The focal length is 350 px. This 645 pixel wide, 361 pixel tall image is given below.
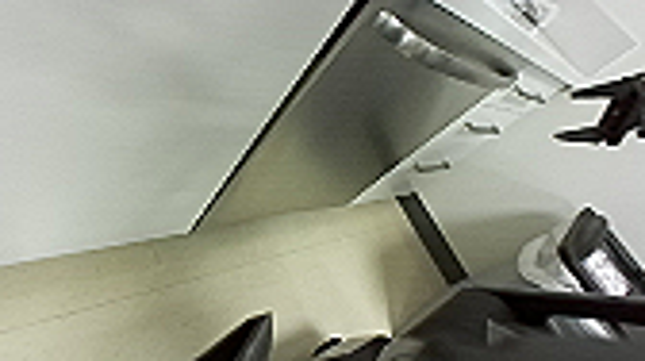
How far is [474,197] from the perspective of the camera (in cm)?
149.6

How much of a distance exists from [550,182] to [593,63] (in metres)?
0.428

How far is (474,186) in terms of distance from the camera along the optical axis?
4.892ft

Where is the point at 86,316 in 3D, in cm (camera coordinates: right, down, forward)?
(-52.9, 30.6, 78.1)

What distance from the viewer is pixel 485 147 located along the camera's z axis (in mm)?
1442

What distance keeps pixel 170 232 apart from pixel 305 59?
0.584 metres

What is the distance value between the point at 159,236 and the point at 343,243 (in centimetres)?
71.1

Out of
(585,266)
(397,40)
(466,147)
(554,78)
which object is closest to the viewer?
(397,40)

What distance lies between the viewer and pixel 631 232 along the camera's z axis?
1152mm

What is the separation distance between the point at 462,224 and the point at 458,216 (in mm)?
37

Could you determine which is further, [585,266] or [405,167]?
[405,167]

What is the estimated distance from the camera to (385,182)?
133.1 cm

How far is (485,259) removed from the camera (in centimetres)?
149.0

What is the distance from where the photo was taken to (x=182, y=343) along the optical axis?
85.3 cm

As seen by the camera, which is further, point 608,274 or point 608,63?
point 608,63

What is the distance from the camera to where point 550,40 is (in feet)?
4.143

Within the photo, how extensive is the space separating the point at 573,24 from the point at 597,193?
0.593 metres

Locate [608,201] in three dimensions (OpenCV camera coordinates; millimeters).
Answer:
(975, 71, 1186)

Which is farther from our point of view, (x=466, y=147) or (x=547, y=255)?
(x=466, y=147)

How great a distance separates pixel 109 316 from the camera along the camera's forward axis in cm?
80.4

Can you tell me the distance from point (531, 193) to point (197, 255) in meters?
1.225

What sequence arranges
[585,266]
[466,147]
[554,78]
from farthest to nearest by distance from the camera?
[466,147], [554,78], [585,266]

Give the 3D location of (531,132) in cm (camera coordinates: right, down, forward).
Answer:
(79.5, -18.3, 132.1)
